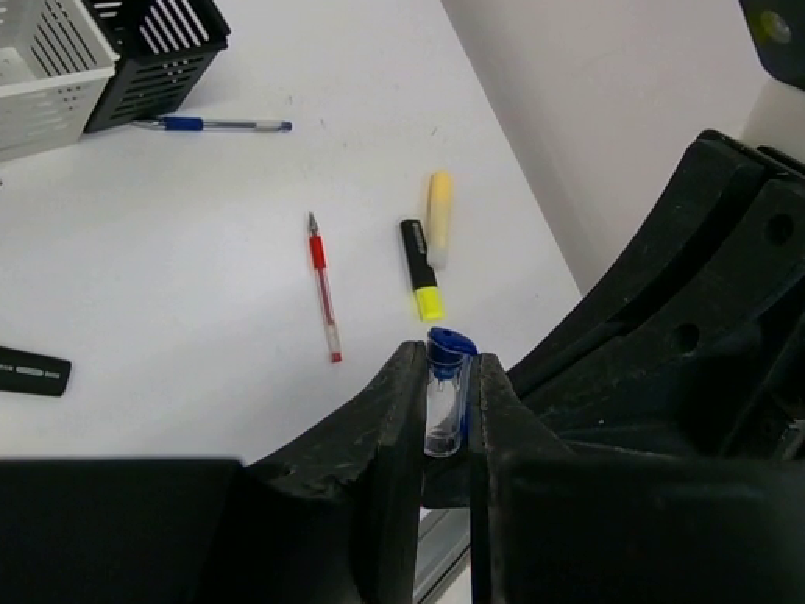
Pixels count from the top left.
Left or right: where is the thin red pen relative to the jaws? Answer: left
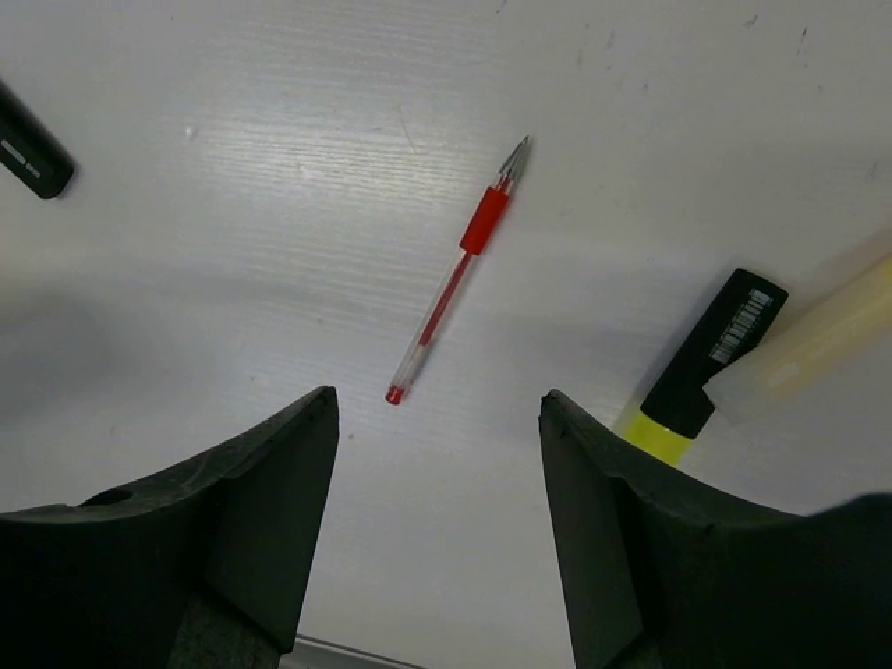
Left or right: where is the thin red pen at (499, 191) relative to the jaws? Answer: right
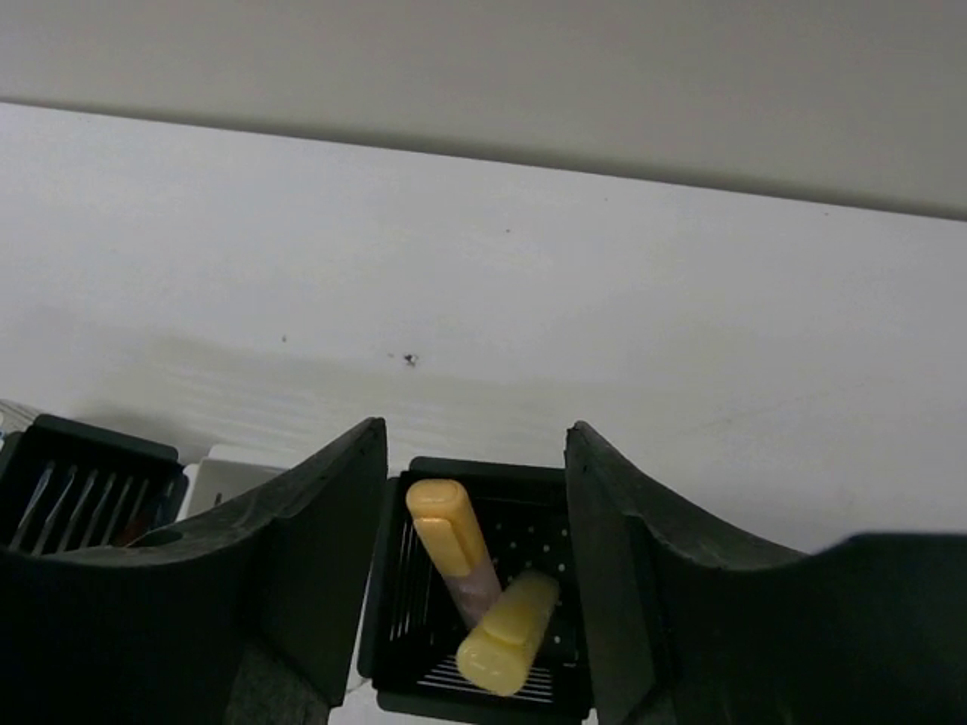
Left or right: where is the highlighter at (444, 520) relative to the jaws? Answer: left
